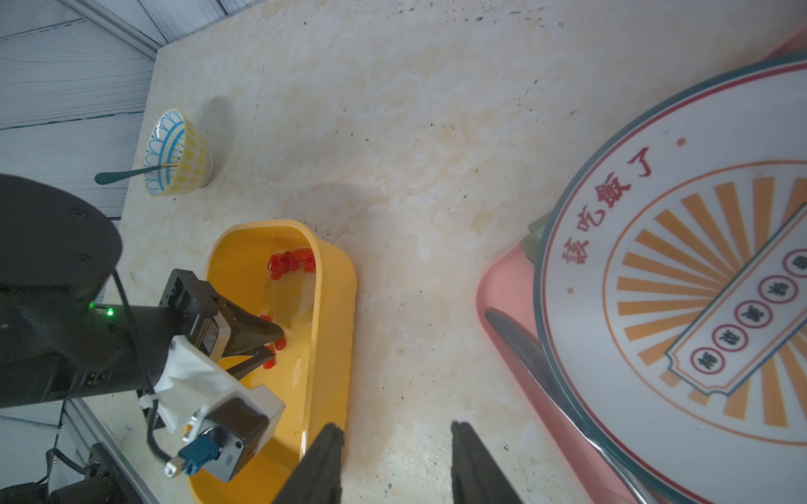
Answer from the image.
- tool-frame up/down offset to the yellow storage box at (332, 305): 3.9 centimetres down.
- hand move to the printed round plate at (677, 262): 15.2 centimetres to the right; 2.1 centimetres up; 7.8 centimetres forward.
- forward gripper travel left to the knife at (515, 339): 9.5 centimetres.
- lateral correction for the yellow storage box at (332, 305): Left.
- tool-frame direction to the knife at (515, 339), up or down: Down.
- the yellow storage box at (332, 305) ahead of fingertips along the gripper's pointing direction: 12.7 centimetres.
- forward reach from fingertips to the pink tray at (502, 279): 12.2 centimetres.
